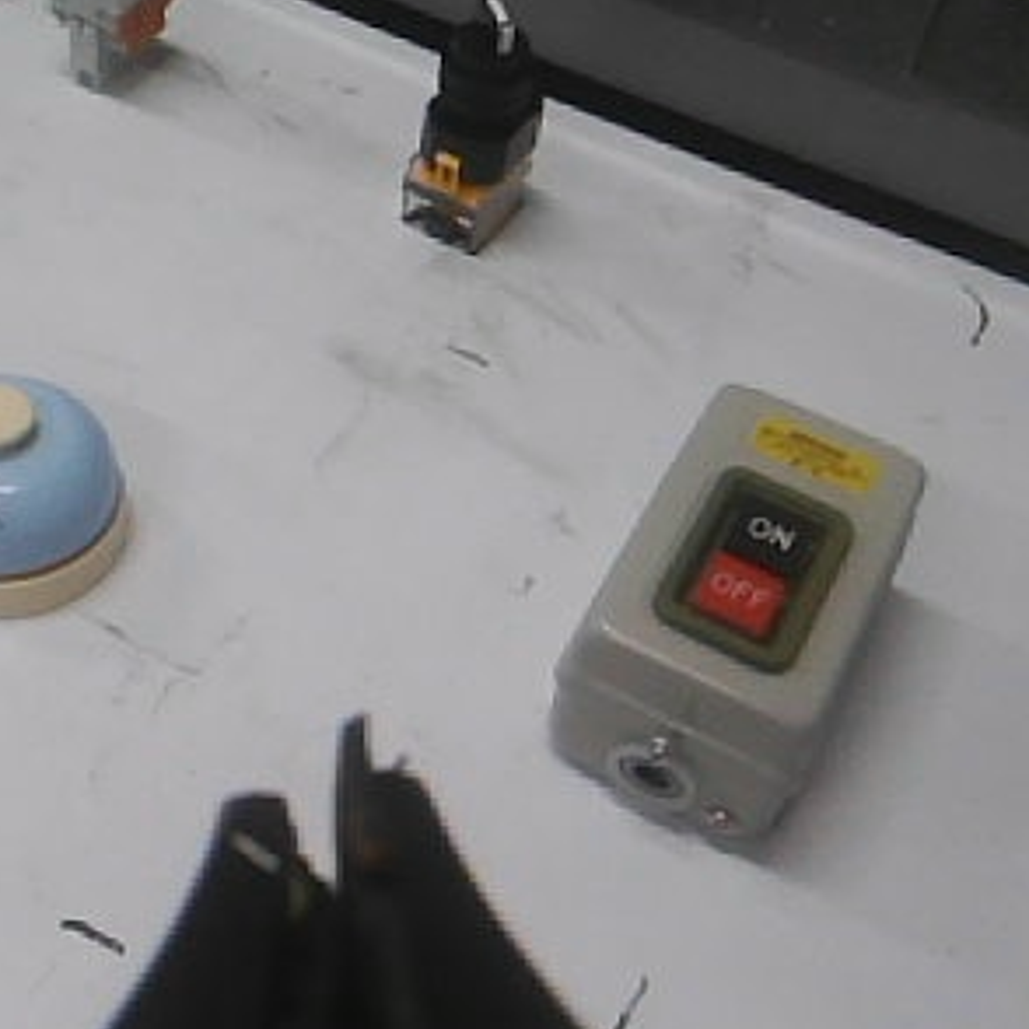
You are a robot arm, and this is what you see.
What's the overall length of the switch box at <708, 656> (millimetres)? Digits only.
107

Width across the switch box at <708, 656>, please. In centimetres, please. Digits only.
5.4

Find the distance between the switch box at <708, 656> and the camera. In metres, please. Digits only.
0.376

